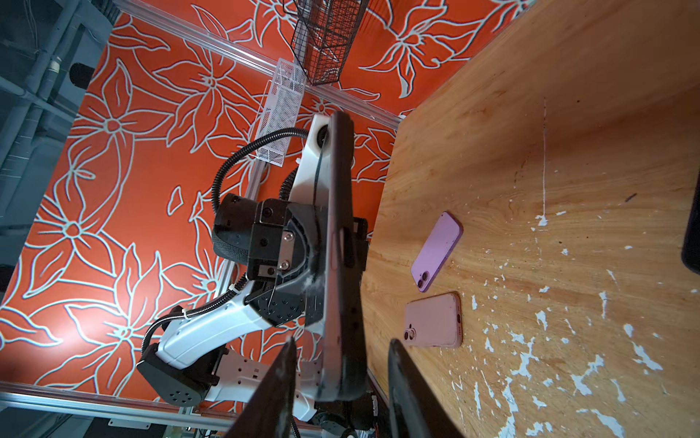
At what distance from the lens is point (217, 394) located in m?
0.397

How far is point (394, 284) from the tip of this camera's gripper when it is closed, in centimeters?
53.4

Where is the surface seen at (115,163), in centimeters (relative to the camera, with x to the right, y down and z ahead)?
(-66.2, -13.2, 71.5)

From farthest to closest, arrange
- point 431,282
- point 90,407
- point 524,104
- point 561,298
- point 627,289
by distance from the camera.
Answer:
point 90,407, point 431,282, point 524,104, point 561,298, point 627,289

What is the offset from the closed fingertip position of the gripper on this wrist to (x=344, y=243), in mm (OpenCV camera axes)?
(2, -37, 20)

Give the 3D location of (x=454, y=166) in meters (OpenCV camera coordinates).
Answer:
(0.230, -0.088, 0.503)

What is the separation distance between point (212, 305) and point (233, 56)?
2.574 ft

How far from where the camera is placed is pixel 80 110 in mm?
703

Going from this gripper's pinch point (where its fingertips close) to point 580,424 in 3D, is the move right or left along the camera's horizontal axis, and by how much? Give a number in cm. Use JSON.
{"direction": "right", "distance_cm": 21.3}

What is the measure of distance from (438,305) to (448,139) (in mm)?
335

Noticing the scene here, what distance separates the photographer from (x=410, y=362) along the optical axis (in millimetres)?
79

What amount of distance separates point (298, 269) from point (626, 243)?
0.965ft

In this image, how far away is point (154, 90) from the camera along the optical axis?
0.752 metres

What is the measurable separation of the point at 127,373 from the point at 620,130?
111.2 cm

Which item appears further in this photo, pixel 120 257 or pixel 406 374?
pixel 120 257

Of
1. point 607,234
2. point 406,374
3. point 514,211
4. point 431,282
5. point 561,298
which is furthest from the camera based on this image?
point 431,282

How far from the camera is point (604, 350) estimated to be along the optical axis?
8.53 inches

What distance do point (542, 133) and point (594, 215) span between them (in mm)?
132

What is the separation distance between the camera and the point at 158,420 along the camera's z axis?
67.4 cm

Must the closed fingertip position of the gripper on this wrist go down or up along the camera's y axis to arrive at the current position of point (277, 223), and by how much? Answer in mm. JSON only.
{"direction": "up", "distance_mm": 41}

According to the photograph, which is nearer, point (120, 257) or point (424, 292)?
point (424, 292)

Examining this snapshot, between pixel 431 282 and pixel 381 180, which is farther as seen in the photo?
pixel 381 180

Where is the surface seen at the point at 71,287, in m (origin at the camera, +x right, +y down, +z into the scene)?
(-0.742, 0.194, 0.673)

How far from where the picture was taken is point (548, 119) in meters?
0.329

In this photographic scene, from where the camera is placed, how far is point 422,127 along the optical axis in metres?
0.699

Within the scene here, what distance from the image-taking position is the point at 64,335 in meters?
0.663

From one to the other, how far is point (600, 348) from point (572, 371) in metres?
0.033
